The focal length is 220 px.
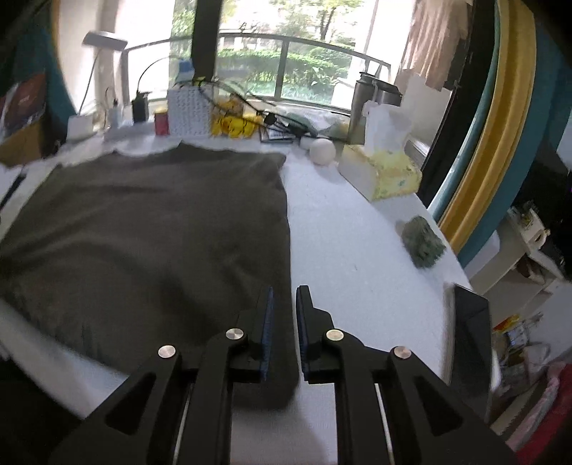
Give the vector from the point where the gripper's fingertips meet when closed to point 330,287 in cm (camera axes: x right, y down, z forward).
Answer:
(3.9, 0.7, 5.7)

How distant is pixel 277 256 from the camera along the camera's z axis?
19.5 centimetres

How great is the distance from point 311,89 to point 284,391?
212.8 centimetres

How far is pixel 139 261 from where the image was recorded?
0.172 metres

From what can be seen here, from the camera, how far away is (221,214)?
0.224 metres

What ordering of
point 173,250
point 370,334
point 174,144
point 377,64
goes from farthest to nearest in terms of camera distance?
1. point 377,64
2. point 174,144
3. point 173,250
4. point 370,334

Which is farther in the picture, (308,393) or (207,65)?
(207,65)

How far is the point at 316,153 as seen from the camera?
12.92 inches

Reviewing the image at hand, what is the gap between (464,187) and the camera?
0.418 meters

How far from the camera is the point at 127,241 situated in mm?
186

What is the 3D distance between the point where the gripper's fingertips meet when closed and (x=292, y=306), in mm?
39

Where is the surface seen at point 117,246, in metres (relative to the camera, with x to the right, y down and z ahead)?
(-0.173, 0.009, 0.180)

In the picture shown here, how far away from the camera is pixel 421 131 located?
5.260 ft

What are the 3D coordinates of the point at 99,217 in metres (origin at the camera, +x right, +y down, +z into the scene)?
(-0.237, -0.026, 0.207)

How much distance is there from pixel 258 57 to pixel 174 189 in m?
1.844

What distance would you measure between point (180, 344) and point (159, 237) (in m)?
0.113

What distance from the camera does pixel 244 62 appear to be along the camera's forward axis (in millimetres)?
1415

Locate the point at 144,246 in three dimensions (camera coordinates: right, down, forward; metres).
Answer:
(-0.138, 0.009, 0.185)

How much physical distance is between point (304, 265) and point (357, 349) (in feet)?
0.434

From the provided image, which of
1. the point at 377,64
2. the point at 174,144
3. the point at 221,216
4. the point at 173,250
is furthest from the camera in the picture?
the point at 377,64

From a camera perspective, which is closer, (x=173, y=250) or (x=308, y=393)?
(x=308, y=393)

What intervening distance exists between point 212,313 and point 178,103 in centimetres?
39.2

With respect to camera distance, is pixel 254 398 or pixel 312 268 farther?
pixel 312 268

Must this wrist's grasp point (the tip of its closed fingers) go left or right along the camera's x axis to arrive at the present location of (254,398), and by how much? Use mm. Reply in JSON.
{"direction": "left", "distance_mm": 21}

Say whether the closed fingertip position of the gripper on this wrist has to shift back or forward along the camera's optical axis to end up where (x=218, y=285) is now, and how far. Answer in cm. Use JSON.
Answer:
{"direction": "forward", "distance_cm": 3.9}

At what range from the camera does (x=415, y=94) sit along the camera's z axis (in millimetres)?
1380

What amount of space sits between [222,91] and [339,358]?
0.443m
